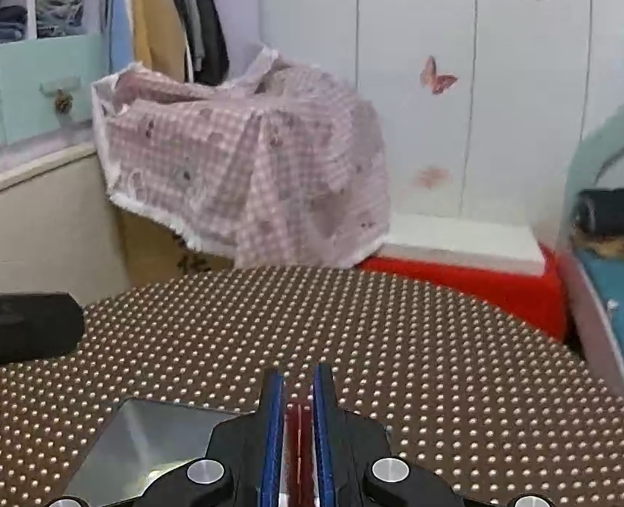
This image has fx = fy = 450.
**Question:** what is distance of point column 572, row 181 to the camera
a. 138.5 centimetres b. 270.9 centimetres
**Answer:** a

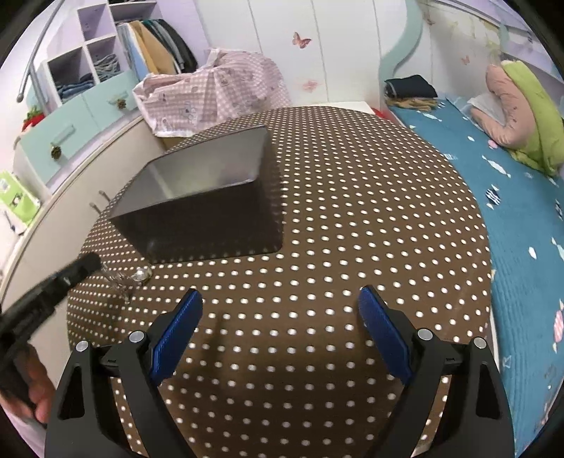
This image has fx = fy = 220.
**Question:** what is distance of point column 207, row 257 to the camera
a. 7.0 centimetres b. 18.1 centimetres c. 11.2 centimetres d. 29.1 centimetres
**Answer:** b

